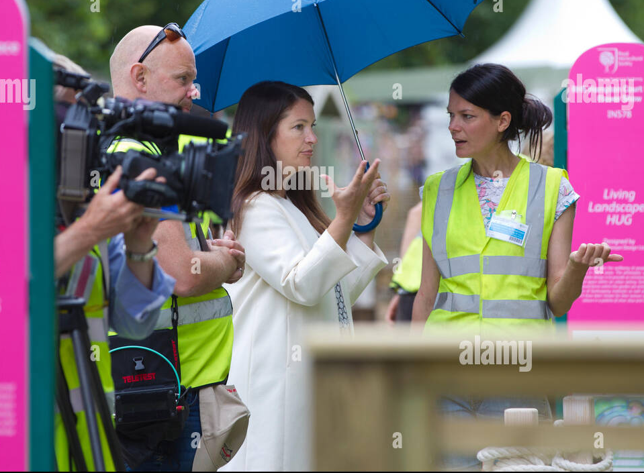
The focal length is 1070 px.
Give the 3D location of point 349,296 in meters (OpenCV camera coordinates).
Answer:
(0.10, 0.23, 4.03)

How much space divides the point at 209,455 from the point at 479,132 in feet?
5.05

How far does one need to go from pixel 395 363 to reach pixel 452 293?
193cm

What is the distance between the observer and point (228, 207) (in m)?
2.64

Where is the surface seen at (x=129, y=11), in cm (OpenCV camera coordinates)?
(-276, -322, 1518)

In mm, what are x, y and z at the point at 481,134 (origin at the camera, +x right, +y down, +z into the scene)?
(594, -381, 3997)

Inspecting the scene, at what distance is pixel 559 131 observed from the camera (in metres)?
5.06

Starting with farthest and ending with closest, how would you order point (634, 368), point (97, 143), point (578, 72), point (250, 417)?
point (578, 72) → point (250, 417) → point (97, 143) → point (634, 368)

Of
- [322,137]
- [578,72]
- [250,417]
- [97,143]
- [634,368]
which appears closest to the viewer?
[634,368]

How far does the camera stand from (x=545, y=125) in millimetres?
4387

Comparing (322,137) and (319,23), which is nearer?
(319,23)

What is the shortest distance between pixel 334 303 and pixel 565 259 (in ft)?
2.79

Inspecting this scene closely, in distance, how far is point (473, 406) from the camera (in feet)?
12.3

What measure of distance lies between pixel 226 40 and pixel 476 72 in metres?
1.02

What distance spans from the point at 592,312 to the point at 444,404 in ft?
4.95

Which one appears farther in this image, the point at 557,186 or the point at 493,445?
the point at 557,186

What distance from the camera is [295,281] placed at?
3652 millimetres

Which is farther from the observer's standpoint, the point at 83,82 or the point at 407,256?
the point at 407,256

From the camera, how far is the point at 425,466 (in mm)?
2134

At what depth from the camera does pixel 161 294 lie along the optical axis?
109 inches

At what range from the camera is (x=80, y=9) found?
1361 centimetres

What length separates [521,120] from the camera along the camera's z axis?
13.4 ft

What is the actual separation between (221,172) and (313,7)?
1838 millimetres
